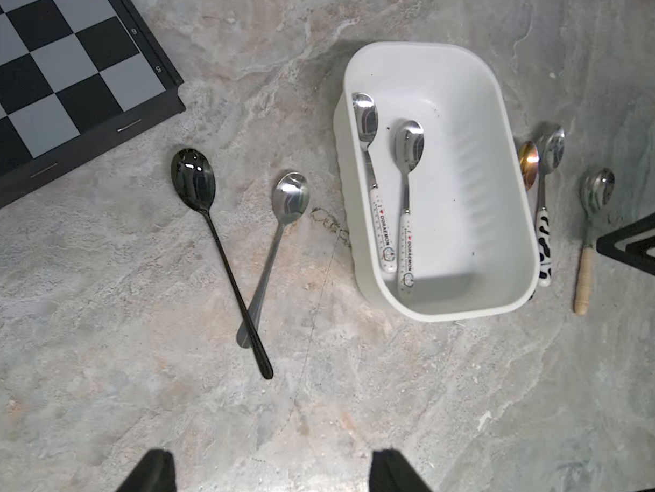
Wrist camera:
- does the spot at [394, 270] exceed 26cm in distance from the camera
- yes
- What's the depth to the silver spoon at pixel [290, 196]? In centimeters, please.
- Maybe 33.8cm.
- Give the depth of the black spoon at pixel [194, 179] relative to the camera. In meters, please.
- 0.314m, roughly.
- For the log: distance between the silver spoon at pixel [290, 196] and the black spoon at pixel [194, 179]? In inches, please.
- My estimate is 3.5in.
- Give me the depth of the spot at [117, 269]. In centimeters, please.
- I'd say 29.9cm.
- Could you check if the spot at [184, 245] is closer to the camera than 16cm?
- no
